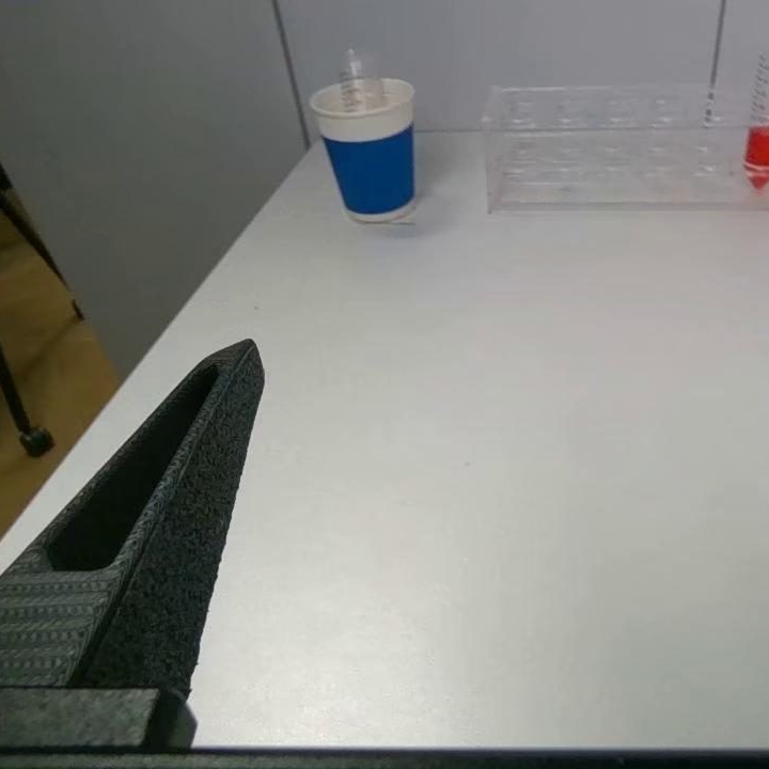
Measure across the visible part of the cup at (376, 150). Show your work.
Real size ≈ 6.5 cm
Edge pixels: (329, 156), (413, 146)
Size in pixels = √((413 − 329)² + (156 − 146)²) = 85 px
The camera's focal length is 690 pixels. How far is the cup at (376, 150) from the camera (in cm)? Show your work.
Distance from the camera = focal length × real size ÷ size in pixels = 690 × 6.5 ÷ 85 = 52.8 cm
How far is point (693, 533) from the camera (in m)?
0.31
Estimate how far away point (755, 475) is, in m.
0.34
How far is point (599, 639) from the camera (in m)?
0.28
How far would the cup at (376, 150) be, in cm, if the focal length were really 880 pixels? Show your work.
Distance from the camera = focal length × real size ÷ size in pixels = 880 × 6.5 ÷ 85 = 67.3 cm
